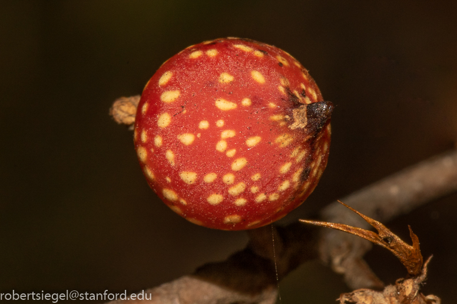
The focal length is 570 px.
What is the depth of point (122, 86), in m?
0.043
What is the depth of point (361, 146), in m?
0.044
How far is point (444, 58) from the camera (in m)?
0.043
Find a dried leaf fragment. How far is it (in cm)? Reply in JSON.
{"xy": [383, 240], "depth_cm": 3.1}
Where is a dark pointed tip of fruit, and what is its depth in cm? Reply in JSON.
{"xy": [318, 114], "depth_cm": 2.9}
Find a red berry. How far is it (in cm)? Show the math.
Position in the image: (233, 133)
Edge pixels: (136, 121), (328, 144)
Apparent size = sqrt((328 - 136)**2 + (144 - 121)**2) = 193 px
Physical size ~ 1.0 cm
Distance from the camera = focal length * physical size / apparent size = 570 * 1.0 / 193 = 3.0 cm
